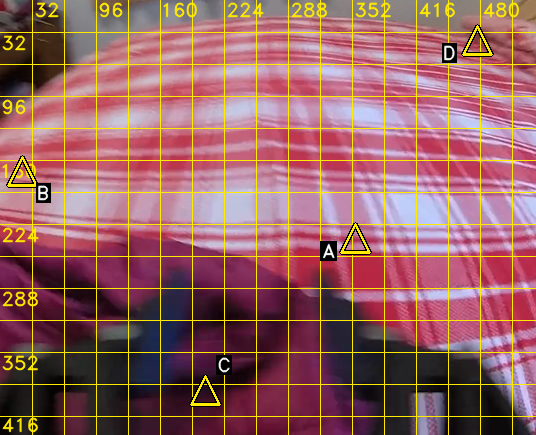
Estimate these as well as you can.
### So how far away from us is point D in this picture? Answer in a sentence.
The distance from the camera to point D is 734 millimetres.

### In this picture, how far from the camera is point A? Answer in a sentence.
The camera sees point A at a depth of 215 millimetres.

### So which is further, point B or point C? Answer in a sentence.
Seen from the camera, of point B and point C the further one is point B.

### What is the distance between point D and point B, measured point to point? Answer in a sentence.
The distance of point D from point B is about 1277 millimetres.

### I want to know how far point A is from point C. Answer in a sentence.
The distance separating point A and point C is roughly 146 millimetres.

